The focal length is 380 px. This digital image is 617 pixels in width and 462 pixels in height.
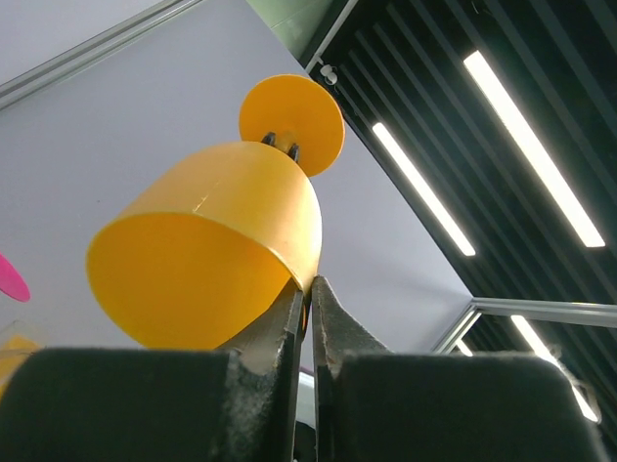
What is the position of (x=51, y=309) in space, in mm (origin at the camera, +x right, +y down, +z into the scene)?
(-486, 148, 714)

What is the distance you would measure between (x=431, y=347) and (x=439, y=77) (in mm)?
1638

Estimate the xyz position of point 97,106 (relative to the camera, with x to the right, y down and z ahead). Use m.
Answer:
(-0.435, -0.256, 0.784)

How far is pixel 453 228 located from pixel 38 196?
8.702ft

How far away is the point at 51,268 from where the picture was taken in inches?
28.49

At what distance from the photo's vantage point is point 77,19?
2.340 feet

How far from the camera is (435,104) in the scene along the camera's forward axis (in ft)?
7.315

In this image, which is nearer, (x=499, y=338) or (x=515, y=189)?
(x=515, y=189)

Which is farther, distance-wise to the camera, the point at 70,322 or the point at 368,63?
the point at 368,63

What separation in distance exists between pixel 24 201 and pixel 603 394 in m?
3.404

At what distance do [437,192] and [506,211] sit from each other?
0.547m

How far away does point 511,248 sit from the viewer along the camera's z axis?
248.1 cm

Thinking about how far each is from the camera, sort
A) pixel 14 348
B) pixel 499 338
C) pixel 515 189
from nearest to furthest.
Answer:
pixel 14 348
pixel 515 189
pixel 499 338

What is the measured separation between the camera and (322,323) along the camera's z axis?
9.5 centimetres

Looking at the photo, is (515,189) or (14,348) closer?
(14,348)

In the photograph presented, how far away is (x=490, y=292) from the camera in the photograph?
3.033 m

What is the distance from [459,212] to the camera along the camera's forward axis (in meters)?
2.723

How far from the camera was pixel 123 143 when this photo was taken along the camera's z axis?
31.16 inches

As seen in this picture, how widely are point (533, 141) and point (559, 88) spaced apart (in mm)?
266

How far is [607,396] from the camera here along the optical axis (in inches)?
100.92

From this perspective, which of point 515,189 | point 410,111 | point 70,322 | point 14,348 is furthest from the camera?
point 410,111

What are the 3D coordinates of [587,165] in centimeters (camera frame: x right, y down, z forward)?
(130.7, -30.7, 175.1)

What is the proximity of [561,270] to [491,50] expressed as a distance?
144.3cm
